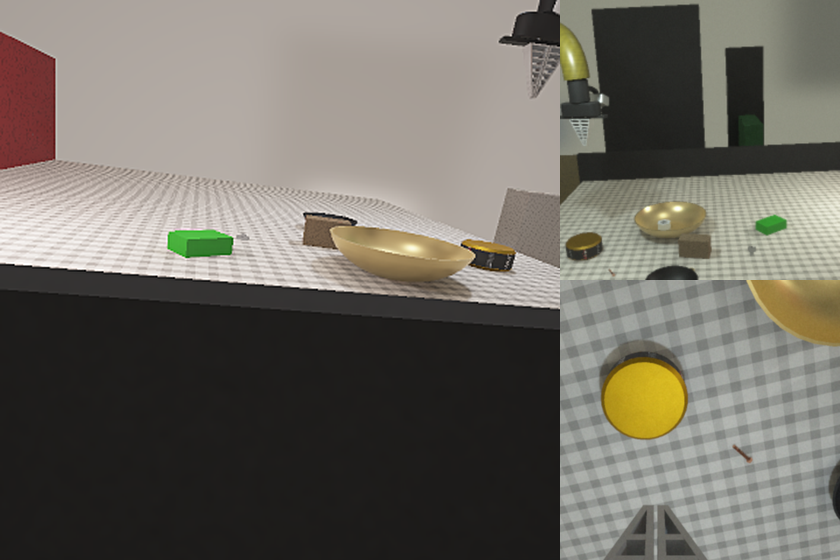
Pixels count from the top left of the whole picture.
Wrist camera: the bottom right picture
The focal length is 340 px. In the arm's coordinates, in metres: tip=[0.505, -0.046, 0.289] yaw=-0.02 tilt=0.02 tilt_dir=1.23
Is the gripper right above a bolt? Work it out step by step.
Bolt: at (743, 454)
Where the gripper would land: (653, 358)
Offset right in the image ≈ 0.100 m
Offset up in the image ≈ -0.115 m
Image right, in the arm's axes = (cos(yaw), sin(yaw)) = (cos(-0.02), sin(-0.02)) = (1.000, -0.020)
Image up, in the arm's axes = (-sin(yaw), cos(yaw)) = (0.020, 1.000)
Move = offset right * image right + offset up * image up = 0.100 * (1.000, -0.020) + (-0.115) * (0.020, 1.000) = (0.098, -0.117) m
Goal = tip + move = (0.505, -0.046) + (0.098, -0.117) = (0.603, -0.163) m
Length of the move = sqrt(0.098^2 + (-0.117)^2) = 0.153 m
Lined up (within 0.02 m)? 0.153 >= 0.02, so no
